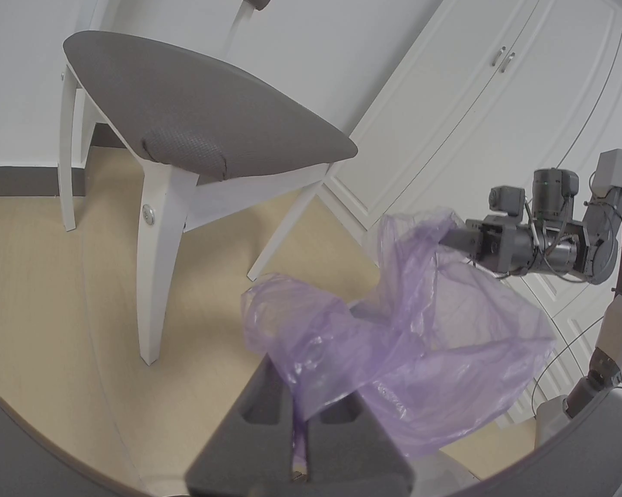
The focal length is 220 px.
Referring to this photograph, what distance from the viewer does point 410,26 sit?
827mm

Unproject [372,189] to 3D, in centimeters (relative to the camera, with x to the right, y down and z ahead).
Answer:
(29.2, -26.9, 101.0)

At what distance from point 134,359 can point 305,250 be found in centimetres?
63.0

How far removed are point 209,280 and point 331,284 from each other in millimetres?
418

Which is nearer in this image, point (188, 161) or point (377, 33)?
point (188, 161)

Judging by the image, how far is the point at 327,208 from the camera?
119.6 cm

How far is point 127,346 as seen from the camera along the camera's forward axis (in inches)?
13.00

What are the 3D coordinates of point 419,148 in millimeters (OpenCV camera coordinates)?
(461, -408, 836)

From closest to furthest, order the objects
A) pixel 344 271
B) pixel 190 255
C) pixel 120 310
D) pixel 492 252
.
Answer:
pixel 492 252 < pixel 120 310 < pixel 190 255 < pixel 344 271

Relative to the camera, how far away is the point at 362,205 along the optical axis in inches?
41.65

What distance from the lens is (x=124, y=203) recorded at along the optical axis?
50.0 cm

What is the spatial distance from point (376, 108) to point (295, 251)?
2.520ft

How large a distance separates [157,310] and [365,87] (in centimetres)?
138.4

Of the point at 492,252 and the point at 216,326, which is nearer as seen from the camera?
the point at 492,252

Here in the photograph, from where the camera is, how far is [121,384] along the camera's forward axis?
28.4cm

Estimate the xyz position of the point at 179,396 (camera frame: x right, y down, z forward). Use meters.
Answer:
(-0.232, 0.279, 0.335)

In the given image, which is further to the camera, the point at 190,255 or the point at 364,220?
the point at 364,220

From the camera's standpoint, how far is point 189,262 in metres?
0.53

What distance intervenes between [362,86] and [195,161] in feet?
4.32

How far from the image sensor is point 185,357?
15.28 inches

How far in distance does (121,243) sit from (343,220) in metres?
0.96

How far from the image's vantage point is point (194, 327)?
43.7 centimetres

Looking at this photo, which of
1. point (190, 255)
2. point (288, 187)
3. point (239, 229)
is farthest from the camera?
point (239, 229)
